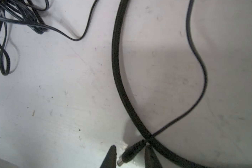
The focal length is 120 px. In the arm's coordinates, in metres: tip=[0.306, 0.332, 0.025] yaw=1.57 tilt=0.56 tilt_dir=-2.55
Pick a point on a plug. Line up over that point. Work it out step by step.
Plug: at (129, 153)
Going straight down, the gripper lands at: (132, 145)
Offset right in the picture ≈ -0.002 m
Offset up in the picture ≈ -0.006 m
Picture right, in the arm's axes = (cos(yaw), sin(yaw)) = (cos(1.57), sin(1.57)) = (0.001, 1.000)
Picture up, in the arm's axes = (-sin(yaw), cos(yaw)) = (-1.000, 0.001)
Move = offset right × picture right + offset up × picture up = -0.002 × (0.001, 1.000) + (-0.006) × (-1.000, 0.001) = (0.006, -0.002) m
New position = tip + move = (0.306, 0.332) + (0.006, -0.002) = (0.312, 0.330) m
Distance to move = √(0.006² + (-0.002)²) = 0.006 m
Lined up already (within 0.02 m)? 0.006 < 0.02, so yes
